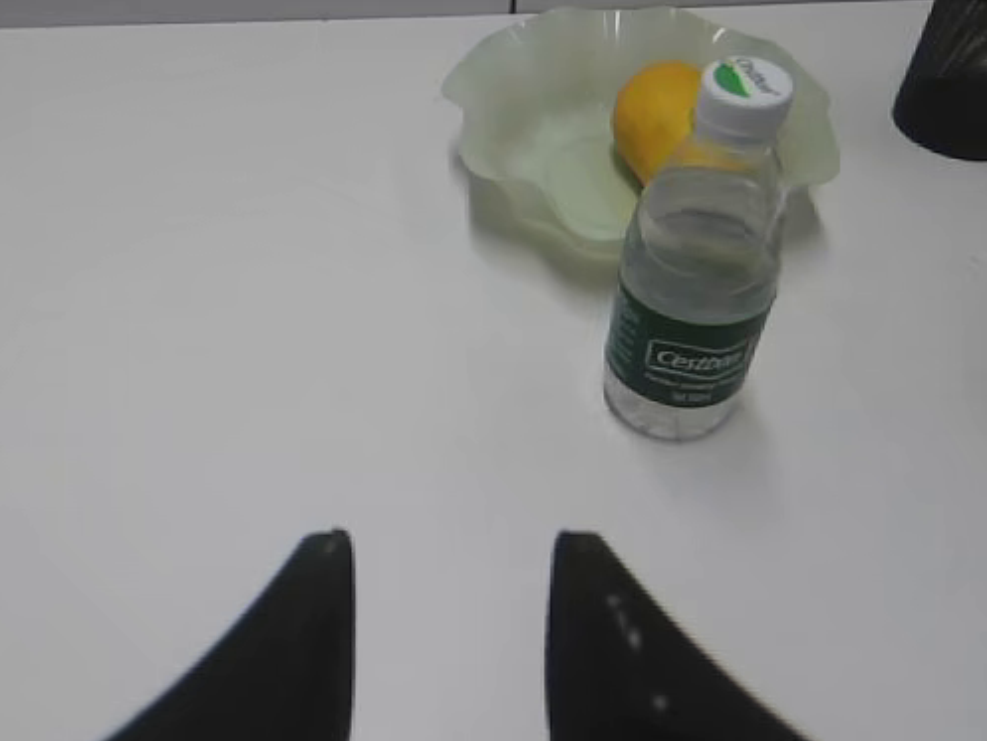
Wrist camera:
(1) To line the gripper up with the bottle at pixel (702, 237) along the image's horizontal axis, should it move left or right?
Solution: right
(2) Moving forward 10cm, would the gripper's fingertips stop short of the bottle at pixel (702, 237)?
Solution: Yes.
